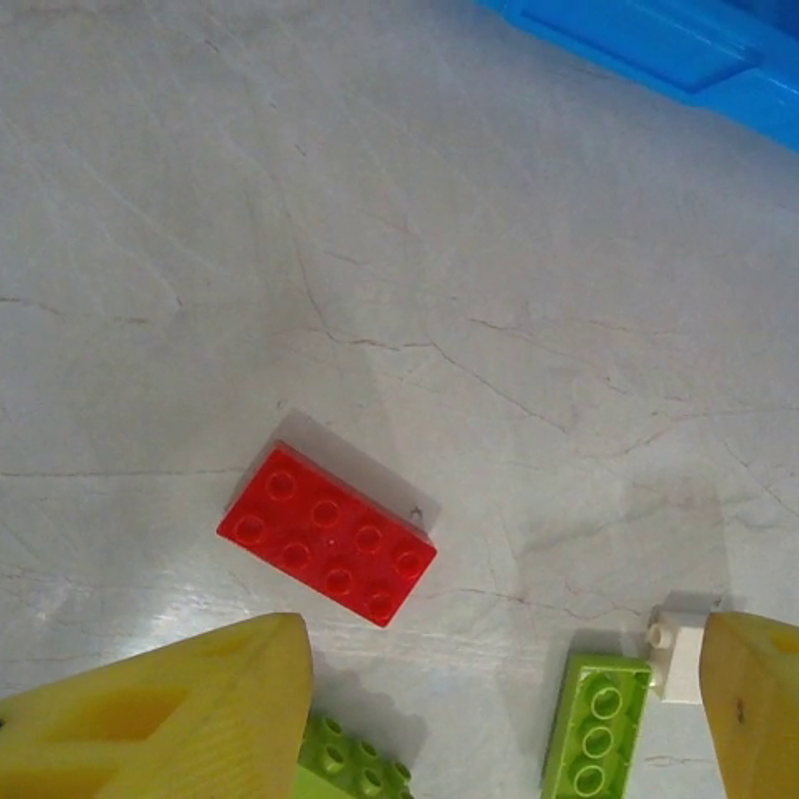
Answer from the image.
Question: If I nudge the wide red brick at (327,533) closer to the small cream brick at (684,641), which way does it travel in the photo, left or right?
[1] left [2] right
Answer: 2

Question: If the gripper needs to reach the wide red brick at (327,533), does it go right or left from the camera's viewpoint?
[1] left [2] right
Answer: 1

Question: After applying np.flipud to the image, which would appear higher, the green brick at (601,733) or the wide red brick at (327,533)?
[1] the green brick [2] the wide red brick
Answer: 1

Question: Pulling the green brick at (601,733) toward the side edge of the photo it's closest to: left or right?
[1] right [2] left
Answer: 1

